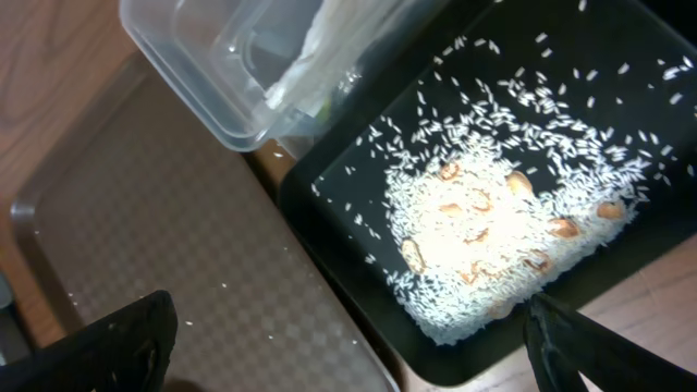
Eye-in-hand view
[request] How far is the black tray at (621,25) laterally from where the fingertips are? Answer in metres. Positive means right.
[reply] 0.169
[request] how far is the black tray off the gripper line vertically in the hand cam
Answer in metres. Use signs: + is up.
[reply] 0.076
[request] Question for the scene: gripper goes 0.09 m ahead in its facing direction — is the black tray still beyond it?
[reply] Yes
